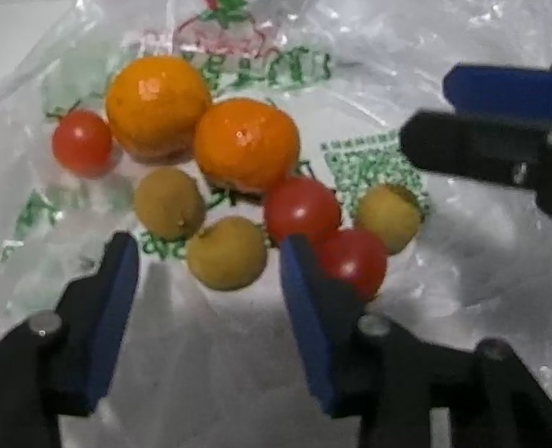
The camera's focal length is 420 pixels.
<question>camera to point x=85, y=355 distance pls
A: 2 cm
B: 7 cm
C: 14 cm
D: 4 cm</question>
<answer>B</answer>
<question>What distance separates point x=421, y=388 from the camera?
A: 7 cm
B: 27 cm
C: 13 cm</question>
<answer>A</answer>
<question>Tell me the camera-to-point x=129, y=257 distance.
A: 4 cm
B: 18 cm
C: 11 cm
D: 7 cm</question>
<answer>C</answer>
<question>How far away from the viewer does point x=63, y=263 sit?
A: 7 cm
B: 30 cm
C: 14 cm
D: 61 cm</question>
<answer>C</answer>
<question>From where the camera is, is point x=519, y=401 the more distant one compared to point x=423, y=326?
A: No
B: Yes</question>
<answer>A</answer>
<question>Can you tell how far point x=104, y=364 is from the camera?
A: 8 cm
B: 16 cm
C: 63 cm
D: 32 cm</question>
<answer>A</answer>
